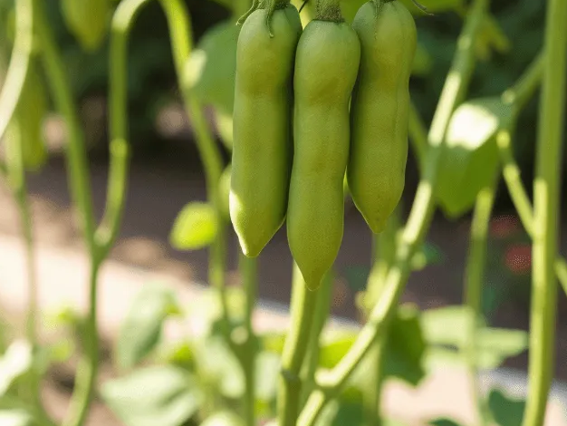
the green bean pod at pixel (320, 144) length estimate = 2.5 inches.
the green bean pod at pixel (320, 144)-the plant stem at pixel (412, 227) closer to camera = The green bean pod.
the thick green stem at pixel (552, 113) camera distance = 17.4 inches.
